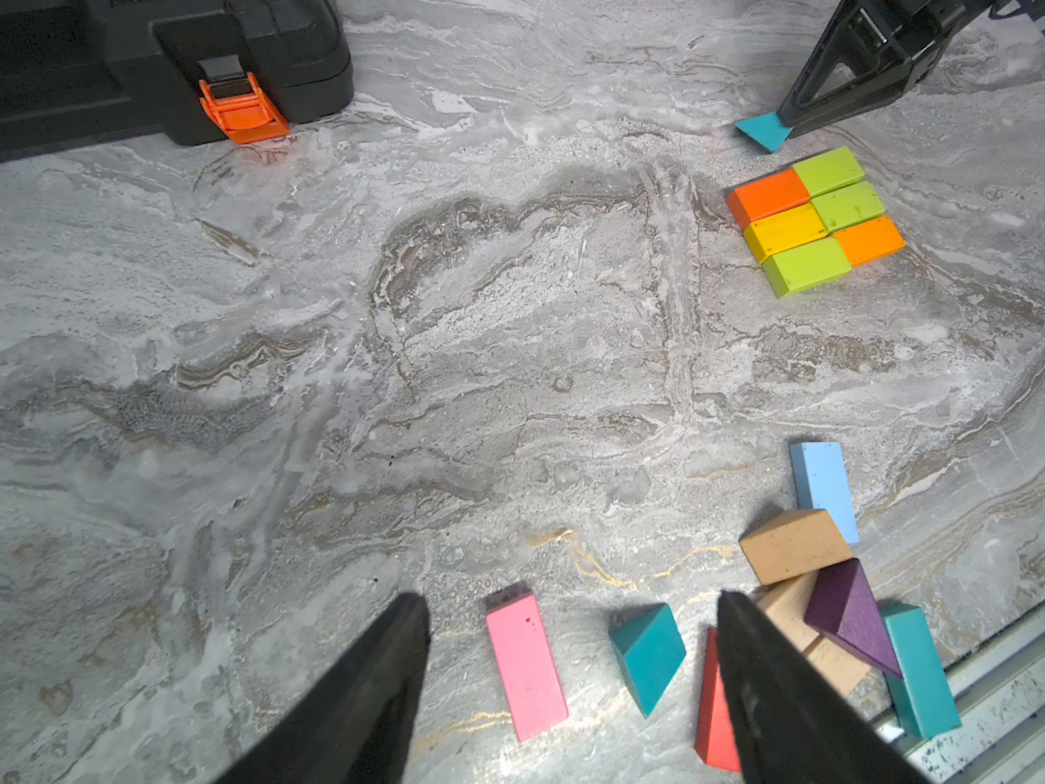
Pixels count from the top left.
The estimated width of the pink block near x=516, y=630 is 2.8 cm.
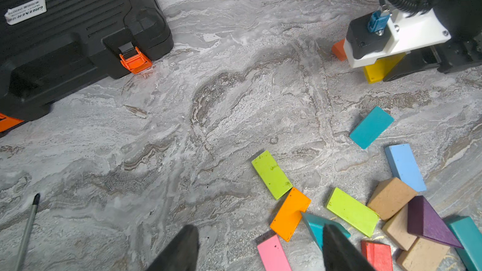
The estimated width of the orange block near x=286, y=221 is 3.0 cm.
